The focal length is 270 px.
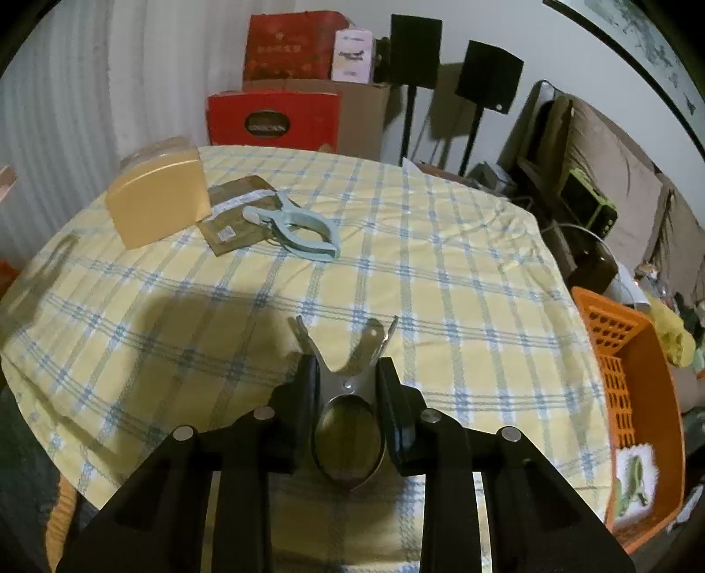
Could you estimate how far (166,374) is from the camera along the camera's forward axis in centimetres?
11.3

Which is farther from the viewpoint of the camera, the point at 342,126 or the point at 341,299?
the point at 342,126

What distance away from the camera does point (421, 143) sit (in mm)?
918

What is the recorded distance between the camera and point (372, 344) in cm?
14.2

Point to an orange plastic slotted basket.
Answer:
(617,353)

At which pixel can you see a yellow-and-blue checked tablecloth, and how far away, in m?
(441, 273), 0.189 m

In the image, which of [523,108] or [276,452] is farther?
[523,108]

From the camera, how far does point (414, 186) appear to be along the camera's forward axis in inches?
11.22

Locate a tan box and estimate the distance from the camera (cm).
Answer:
[159,207], 16.8 cm

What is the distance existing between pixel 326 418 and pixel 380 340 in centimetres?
5.2

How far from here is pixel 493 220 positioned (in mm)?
258

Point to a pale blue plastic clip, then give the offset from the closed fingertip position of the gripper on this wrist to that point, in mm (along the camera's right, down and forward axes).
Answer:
[300, 229], offset (-36, -84, 71)

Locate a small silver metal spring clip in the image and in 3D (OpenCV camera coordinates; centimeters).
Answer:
[348,379], at (0.1, 3.9, 11.7)

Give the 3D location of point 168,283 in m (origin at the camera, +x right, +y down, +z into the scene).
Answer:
(-0.119, -0.006, 0.155)

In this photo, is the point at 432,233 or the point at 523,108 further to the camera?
the point at 523,108

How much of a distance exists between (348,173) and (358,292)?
0.595 ft

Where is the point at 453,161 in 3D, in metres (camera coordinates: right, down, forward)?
(0.430, -0.522, 0.932)

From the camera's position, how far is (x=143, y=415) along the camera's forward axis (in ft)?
0.309

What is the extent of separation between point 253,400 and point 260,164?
28.0 cm

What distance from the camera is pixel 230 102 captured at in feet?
1.564

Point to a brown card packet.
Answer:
(238, 221)

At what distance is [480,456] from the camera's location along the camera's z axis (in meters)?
0.061

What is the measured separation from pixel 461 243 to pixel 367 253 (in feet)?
0.292
